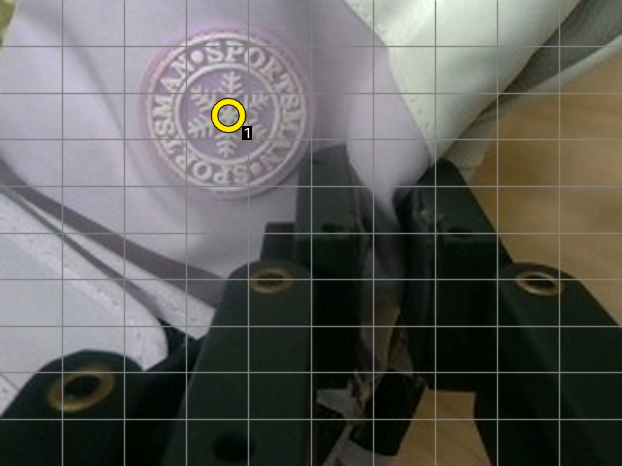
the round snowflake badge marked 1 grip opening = 3 cm
